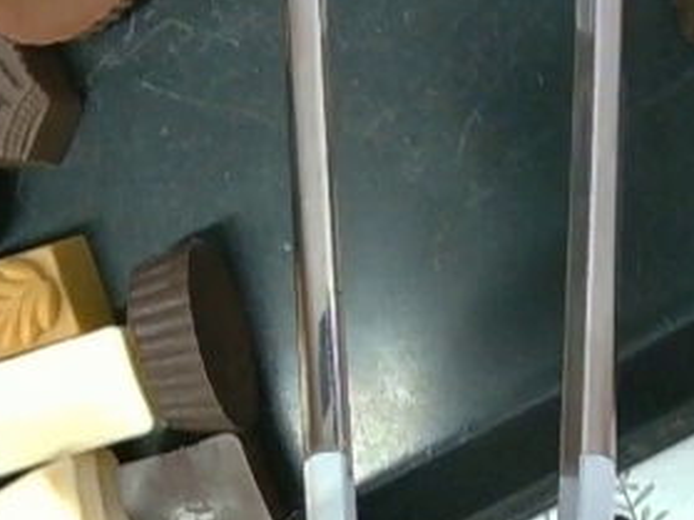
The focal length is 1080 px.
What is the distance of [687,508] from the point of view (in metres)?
0.20

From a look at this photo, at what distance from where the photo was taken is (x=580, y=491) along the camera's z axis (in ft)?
0.38

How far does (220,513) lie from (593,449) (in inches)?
4.14

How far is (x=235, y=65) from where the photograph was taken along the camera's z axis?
216mm

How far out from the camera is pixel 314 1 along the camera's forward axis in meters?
0.13

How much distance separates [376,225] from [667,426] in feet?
0.23

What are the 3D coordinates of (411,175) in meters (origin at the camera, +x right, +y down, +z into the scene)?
(0.013, -0.016, 0.210)

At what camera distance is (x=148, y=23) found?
0.22 metres

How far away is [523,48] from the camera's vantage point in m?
0.20

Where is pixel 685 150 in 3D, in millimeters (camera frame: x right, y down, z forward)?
(63, -20, 200)

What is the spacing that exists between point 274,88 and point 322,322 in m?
0.10

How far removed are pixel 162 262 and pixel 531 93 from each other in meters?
0.07

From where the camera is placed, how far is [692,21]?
0.19 metres

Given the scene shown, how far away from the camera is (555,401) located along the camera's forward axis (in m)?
0.21

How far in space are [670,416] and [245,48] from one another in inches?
4.17

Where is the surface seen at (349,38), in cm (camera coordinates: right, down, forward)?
(0.1, -4.1, 21.1)

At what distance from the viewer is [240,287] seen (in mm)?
219

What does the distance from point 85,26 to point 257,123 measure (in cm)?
3.5
